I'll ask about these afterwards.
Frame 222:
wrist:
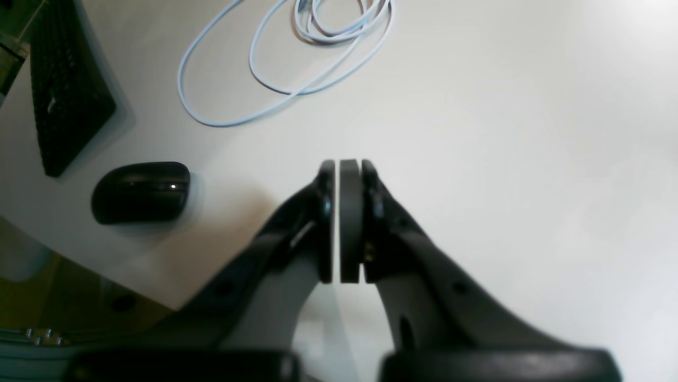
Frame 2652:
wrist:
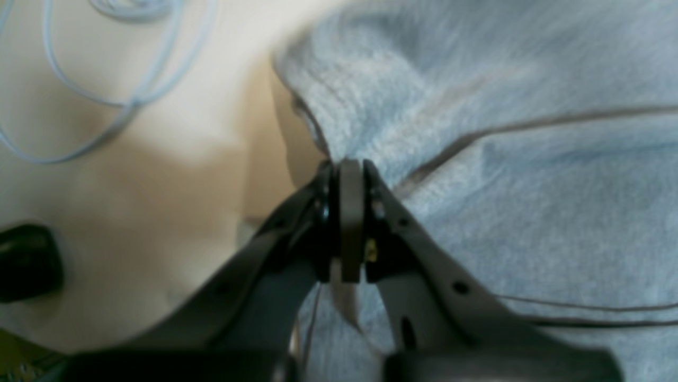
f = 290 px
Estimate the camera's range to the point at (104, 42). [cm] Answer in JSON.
{"value_cm": 22.3}
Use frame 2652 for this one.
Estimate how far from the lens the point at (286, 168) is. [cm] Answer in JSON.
{"value_cm": 20.4}
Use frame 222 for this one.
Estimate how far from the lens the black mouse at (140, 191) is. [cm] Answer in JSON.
{"value_cm": 26.5}
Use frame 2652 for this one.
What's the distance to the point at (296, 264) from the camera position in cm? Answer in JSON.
{"value_cm": 8.4}
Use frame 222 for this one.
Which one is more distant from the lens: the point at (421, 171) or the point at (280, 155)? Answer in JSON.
{"value": "point at (280, 155)"}
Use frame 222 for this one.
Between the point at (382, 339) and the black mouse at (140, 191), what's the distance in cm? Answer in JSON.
{"value_cm": 24.7}
